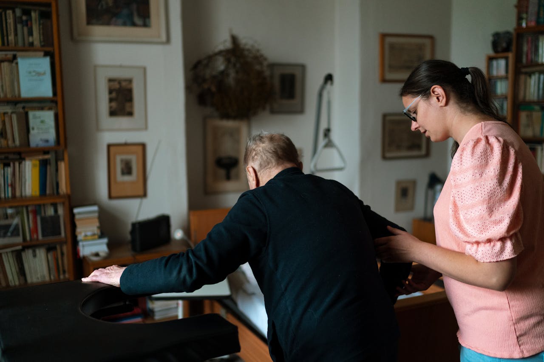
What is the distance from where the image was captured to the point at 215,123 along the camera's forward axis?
4473 millimetres

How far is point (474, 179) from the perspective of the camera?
1.20 m

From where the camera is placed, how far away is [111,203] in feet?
13.2

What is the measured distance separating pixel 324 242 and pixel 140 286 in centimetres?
49

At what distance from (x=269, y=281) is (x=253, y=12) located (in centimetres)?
363

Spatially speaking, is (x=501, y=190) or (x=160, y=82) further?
(x=160, y=82)

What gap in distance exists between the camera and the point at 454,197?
1252 millimetres

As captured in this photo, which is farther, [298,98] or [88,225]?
[298,98]

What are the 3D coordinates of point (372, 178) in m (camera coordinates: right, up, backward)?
(0.96, 0.03, -4.84)

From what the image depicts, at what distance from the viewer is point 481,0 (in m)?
4.77

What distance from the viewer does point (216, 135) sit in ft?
14.8

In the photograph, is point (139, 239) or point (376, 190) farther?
point (376, 190)

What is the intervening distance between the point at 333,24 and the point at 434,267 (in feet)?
12.9

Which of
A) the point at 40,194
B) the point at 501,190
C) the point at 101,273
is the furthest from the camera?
the point at 40,194

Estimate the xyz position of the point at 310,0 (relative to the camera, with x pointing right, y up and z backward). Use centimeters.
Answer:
(35, 168, -475)

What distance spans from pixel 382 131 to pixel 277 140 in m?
3.45

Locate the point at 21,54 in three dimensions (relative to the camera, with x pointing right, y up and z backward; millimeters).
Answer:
(-1684, 851, -3430)

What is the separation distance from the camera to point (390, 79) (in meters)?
4.77

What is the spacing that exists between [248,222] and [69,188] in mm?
2772

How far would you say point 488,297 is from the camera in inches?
52.7

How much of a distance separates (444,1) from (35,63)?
3720mm

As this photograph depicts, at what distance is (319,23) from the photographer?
4.80 metres

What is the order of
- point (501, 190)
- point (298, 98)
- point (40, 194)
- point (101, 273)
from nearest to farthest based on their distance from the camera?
point (501, 190) → point (101, 273) → point (40, 194) → point (298, 98)
